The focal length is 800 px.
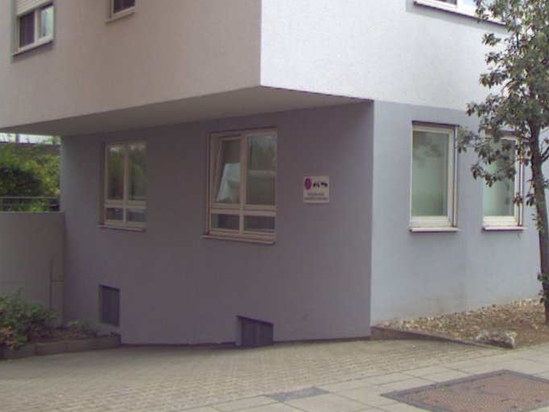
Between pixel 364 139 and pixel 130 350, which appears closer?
pixel 364 139

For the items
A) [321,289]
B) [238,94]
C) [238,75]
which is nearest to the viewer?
[238,75]

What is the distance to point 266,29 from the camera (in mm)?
8910

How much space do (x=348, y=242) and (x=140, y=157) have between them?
6831 millimetres

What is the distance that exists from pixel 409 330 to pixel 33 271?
1040 centimetres

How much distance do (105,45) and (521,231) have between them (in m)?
6.72

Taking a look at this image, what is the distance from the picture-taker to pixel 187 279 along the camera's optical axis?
13.6 m

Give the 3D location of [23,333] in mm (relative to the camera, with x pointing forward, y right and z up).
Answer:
(14987, -4572, -2247)

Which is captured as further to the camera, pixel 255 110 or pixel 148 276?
pixel 148 276

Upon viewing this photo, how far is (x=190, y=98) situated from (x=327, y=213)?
2308 mm

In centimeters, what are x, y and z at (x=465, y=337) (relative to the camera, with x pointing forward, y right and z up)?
(880, 212, -139)

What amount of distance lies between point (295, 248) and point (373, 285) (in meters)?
1.61

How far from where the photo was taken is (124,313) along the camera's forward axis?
1544 centimetres

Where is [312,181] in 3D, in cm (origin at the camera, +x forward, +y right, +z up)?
(1098, 53, 32)

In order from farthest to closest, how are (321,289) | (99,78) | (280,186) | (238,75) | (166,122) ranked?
(166,122), (99,78), (280,186), (321,289), (238,75)

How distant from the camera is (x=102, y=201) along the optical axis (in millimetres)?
16377

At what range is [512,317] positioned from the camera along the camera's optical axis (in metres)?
10.4

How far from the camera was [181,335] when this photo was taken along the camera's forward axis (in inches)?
542

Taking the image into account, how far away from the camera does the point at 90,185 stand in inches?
658

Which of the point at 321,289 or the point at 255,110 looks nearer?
the point at 321,289

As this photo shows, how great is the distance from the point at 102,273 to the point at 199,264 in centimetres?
375

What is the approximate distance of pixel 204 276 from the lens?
519 inches

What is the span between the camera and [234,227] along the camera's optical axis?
13.2 m
